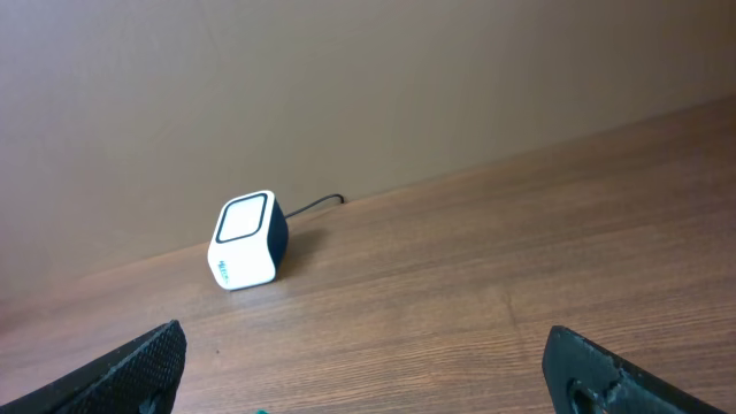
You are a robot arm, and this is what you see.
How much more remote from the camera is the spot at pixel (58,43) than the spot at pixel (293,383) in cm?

21.9

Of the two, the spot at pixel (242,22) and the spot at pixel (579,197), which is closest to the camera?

spot at pixel (579,197)

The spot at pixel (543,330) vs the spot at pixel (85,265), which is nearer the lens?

spot at pixel (543,330)

